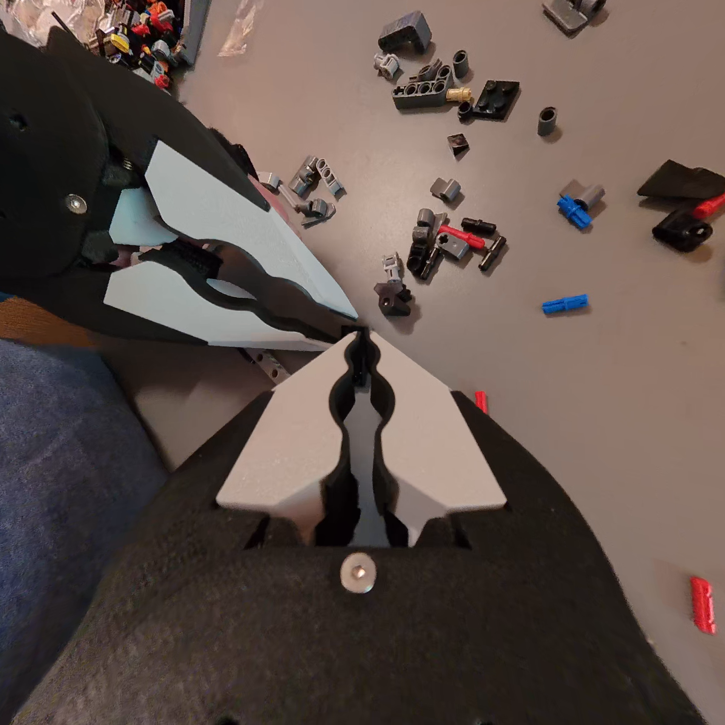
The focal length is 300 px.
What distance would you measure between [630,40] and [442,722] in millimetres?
229

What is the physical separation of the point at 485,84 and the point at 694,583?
22.4 cm

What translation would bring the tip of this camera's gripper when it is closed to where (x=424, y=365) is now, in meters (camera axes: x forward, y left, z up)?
(0.001, -0.031, -0.016)

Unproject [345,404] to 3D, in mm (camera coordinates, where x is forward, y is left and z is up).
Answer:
(105, 6, -15)

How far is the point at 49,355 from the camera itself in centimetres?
21.9

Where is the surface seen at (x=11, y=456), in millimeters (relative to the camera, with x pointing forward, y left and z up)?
(158, 182, -49)

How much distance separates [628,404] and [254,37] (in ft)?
1.141

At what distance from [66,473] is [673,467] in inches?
11.32

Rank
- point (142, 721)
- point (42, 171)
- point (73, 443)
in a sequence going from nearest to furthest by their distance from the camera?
point (142, 721) → point (42, 171) → point (73, 443)

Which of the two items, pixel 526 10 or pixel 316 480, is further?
pixel 526 10

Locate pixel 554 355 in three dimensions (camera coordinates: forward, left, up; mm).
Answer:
(130, -82, 3)

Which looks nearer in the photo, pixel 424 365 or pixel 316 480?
pixel 316 480

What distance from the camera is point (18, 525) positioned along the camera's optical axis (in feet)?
0.469

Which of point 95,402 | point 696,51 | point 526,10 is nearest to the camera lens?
point 696,51

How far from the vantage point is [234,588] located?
0.047 m

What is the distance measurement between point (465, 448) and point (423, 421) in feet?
0.042

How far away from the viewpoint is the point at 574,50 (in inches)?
5.46

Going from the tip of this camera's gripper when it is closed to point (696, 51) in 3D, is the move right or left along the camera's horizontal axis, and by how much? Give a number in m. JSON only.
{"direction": "right", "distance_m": 0.131}

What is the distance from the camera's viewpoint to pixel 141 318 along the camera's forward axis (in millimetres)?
130

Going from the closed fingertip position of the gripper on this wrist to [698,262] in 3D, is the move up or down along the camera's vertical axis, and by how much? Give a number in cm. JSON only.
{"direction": "up", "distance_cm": 2.2}

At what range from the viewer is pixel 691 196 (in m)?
0.111

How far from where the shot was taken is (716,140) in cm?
11.5

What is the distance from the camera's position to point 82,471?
0.178 m

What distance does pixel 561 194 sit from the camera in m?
0.132

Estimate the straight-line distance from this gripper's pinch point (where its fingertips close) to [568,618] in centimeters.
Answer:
12.3

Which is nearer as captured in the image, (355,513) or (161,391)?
(355,513)
